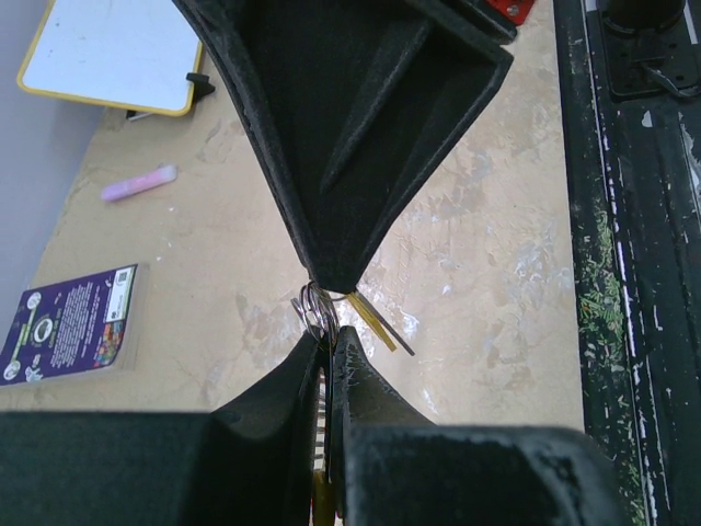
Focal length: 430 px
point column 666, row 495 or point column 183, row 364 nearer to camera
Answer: Point column 666, row 495.
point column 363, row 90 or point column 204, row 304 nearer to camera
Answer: Point column 363, row 90.
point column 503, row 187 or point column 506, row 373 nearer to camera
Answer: Point column 506, row 373.
